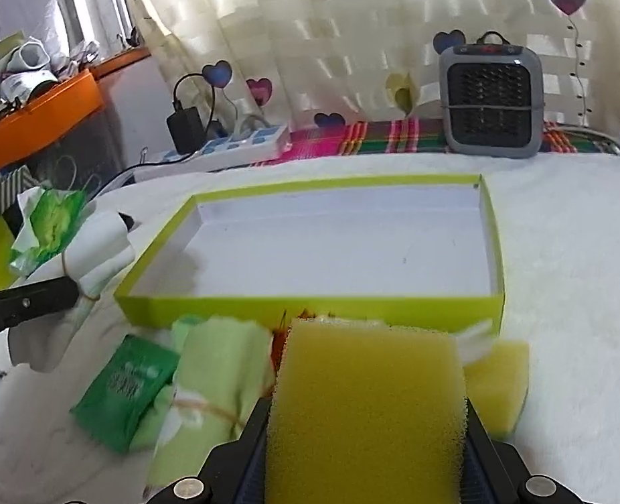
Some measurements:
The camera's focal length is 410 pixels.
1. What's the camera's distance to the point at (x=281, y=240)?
36.1 centimeters
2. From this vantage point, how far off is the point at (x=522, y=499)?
6.2 centimeters
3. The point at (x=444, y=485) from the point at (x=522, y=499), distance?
2.5 centimeters
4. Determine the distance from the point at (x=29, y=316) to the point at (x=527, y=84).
47.9 centimeters
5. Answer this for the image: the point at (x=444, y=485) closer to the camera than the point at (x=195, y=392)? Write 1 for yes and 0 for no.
1
